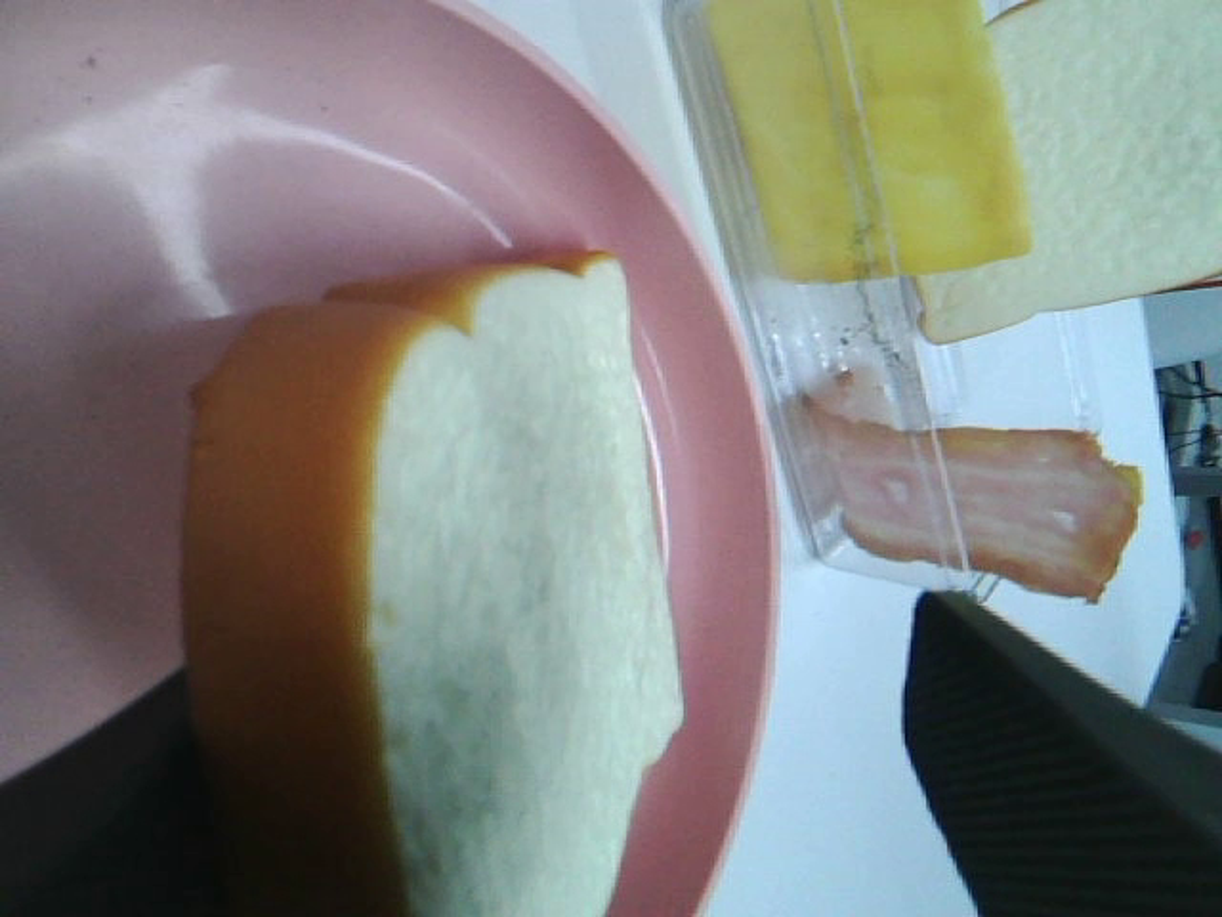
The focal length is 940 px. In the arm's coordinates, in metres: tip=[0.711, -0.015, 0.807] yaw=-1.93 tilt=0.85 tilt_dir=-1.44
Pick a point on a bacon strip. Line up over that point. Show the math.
Bacon strip: at (1045, 511)
Going straight down, the gripper lands at: (311, 587)
Offset right in the image ≈ 0.161 m
Offset up in the image ≈ 0.010 m
Image right, in the arm's axes = (cos(yaw), sin(yaw)) = (cos(-1.93), sin(-1.93)) = (-0.352, -0.936)
Image up, in the arm's axes = (-sin(yaw), cos(yaw)) = (0.936, -0.352)
Move = offset right · image right + offset up · image up = 0.161 · (-0.352, -0.936) + 0.010 · (0.936, -0.352) = (-0.047, -0.154) m
Target = tip + move = (0.711, -0.015) + (-0.047, -0.154) = (0.664, -0.169) m
Distance to move = √((-0.047)² + (-0.154)²) = 0.161 m
Lined up to begin with (within 0.02 m)? 0.161 ≥ 0.02, so no
